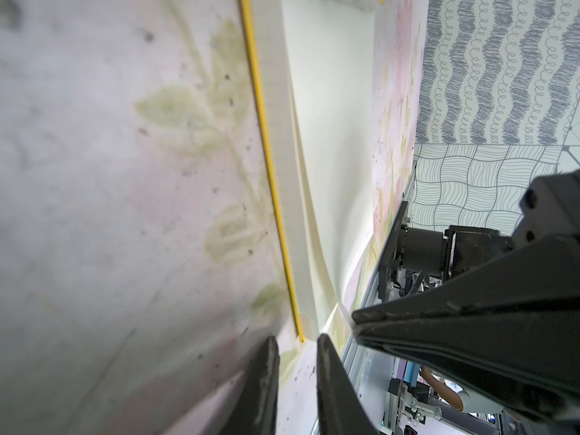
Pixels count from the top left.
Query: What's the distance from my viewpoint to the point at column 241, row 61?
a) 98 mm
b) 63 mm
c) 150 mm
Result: b)
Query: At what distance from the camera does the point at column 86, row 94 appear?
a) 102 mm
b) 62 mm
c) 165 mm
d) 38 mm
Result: d)
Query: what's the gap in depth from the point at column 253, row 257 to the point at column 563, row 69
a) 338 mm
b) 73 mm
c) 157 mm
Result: a)
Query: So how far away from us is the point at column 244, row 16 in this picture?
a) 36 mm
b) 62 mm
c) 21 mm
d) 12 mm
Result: b)
